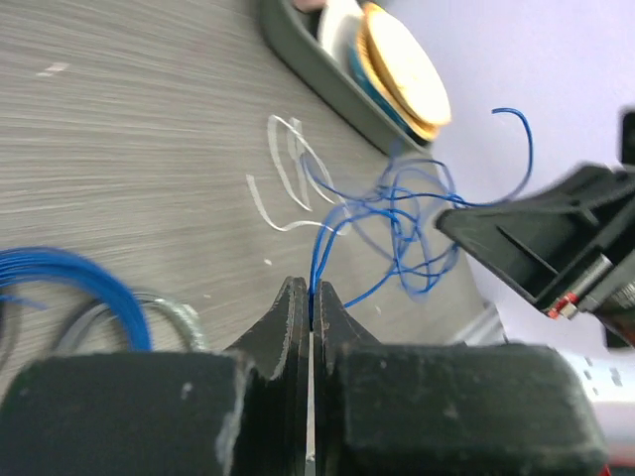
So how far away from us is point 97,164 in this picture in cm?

approximately 30.0 cm

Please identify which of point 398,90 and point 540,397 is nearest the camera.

point 540,397

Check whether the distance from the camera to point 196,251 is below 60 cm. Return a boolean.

true

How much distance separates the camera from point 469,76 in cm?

approximately 78.0 cm

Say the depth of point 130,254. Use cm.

approximately 29.8 cm

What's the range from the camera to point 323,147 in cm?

approximately 52.7 cm

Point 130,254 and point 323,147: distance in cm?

approximately 30.7 cm

